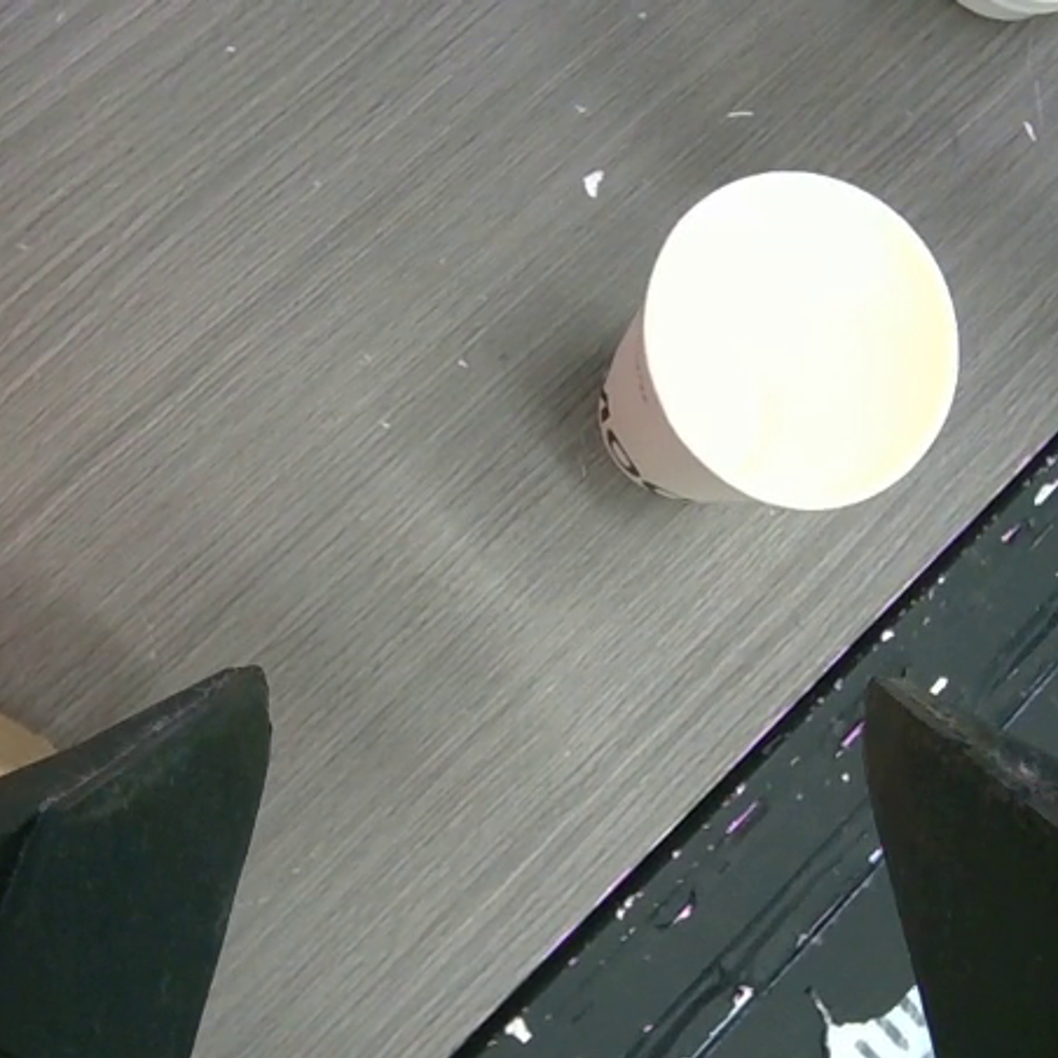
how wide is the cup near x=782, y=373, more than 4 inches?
No.
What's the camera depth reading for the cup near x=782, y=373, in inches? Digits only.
10.3
